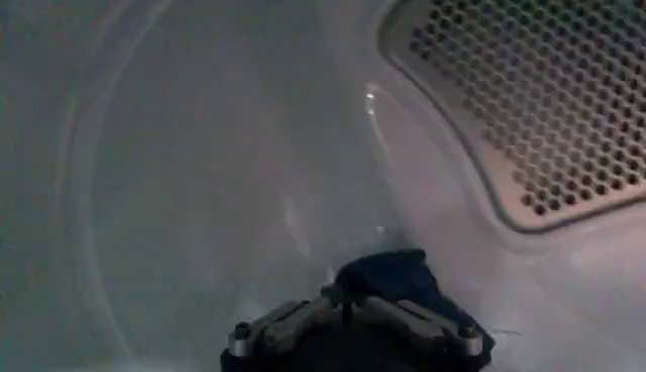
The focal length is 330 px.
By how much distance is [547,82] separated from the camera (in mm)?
202

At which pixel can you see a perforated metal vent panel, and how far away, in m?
(525, 101), 0.204 m

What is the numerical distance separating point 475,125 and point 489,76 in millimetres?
32

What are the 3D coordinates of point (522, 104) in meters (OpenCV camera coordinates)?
(0.123, -0.053, 0.204)

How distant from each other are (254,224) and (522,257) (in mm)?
178

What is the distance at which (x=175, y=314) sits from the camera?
0.824 ft

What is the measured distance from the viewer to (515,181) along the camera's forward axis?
0.206m

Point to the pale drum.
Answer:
(201, 182)

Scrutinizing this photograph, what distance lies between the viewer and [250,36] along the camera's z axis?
0.756 feet

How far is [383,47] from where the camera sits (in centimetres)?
21.8

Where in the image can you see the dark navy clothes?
[391, 278]

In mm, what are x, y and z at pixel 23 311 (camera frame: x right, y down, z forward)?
(-235, 95, 260)

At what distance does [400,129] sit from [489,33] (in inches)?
3.15

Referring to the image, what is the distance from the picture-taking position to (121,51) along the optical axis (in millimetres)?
248

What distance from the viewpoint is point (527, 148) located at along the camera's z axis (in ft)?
0.671

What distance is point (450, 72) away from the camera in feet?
0.694

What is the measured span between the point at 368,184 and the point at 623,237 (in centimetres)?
15.2
